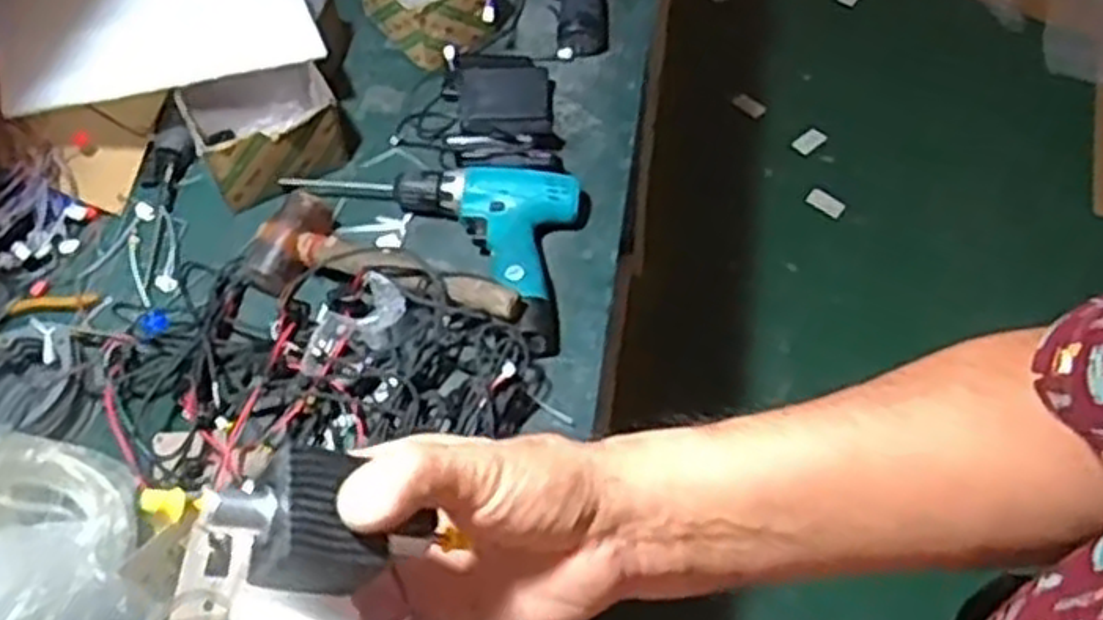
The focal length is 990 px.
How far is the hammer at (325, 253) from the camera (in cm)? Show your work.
Edges: (278, 208), (520, 322)
Real span across the view ≈ 24.7 cm
Apparent span = sqrt((520 - 278)^2 + (322 - 208)^2) = 268 px
Depth = focal length * real span / apparent span = 990 * 24.7 / 268 = 91.2 cm
